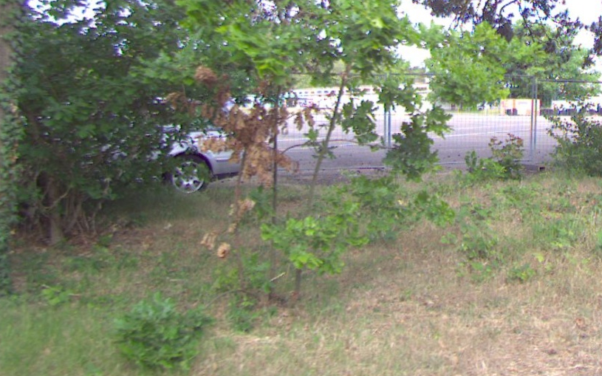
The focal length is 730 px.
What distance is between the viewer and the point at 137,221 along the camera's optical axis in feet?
26.3

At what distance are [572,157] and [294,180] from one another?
17.2 ft

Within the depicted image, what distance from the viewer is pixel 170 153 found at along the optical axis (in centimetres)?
946

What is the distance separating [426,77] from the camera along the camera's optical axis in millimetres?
4156

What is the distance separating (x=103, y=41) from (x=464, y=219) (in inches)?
140

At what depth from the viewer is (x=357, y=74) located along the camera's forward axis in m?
3.93

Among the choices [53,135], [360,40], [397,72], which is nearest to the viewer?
[360,40]

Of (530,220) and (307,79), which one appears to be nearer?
(307,79)

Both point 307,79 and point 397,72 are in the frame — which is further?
point 397,72

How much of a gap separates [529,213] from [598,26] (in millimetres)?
10053

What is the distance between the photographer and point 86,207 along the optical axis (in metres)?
8.06

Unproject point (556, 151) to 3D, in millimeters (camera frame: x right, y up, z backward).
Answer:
(4448, 572, -12226)

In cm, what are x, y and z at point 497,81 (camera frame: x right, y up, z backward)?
(110, 57, -397)

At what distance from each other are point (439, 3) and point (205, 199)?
898cm

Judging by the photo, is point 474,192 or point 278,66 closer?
point 278,66

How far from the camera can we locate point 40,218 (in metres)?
7.89

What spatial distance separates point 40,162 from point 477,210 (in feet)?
13.3

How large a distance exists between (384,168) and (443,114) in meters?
0.63

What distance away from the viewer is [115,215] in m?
8.18

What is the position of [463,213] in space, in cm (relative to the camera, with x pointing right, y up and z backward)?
(171, -27, -758)

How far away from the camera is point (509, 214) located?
744 centimetres

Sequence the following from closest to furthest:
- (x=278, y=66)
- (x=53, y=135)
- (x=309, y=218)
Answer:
(x=278, y=66)
(x=53, y=135)
(x=309, y=218)

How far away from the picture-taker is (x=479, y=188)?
31.4 feet
